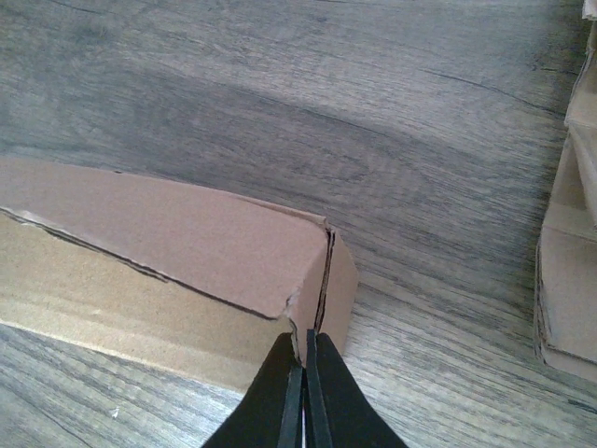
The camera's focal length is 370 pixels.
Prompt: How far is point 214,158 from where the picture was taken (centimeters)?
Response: 22.4 centimeters.

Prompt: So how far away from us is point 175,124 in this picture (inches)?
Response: 9.3 inches.

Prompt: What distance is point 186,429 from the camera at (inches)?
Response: 7.6 inches.

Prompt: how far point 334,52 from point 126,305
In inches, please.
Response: 7.3 inches.

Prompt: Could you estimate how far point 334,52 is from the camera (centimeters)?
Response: 22.2 centimeters.

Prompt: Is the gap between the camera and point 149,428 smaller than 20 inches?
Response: Yes.

